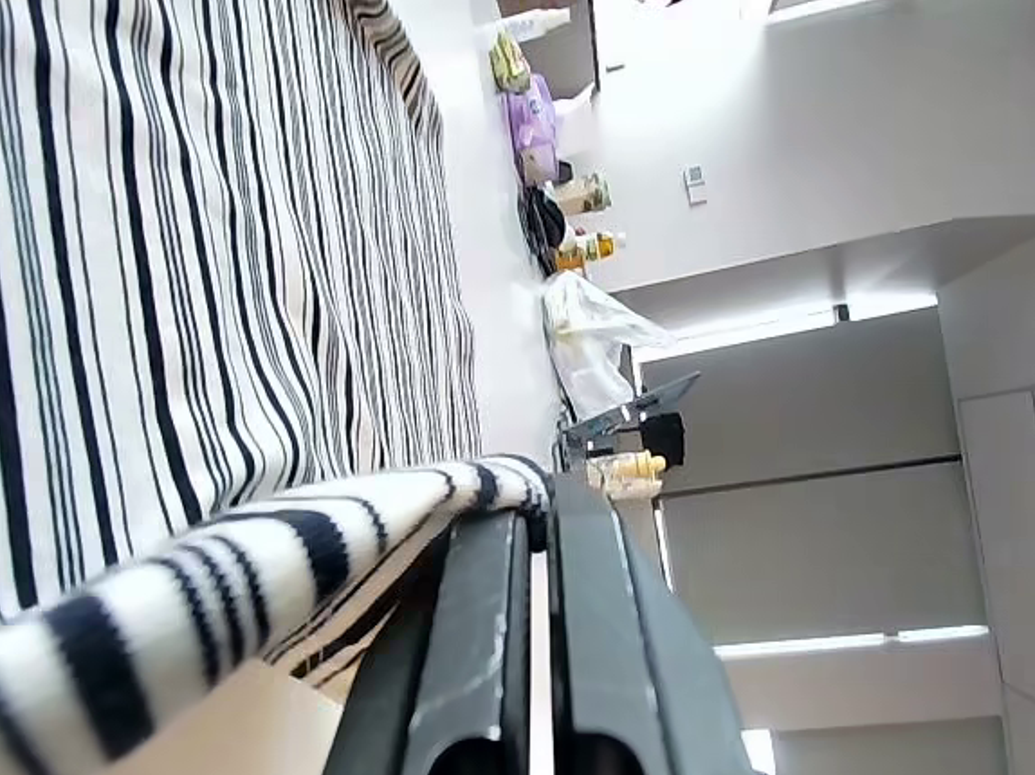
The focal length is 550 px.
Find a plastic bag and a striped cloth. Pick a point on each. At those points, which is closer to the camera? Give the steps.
Plastic bag: at (590, 323), depth ~ 93.6 cm
Striped cloth: at (73, 683), depth ~ 5.8 cm
Compare the depths: 5.8 < 93.6
Answer: striped cloth
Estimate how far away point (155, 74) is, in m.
0.16
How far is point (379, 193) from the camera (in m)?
0.32
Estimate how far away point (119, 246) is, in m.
0.14
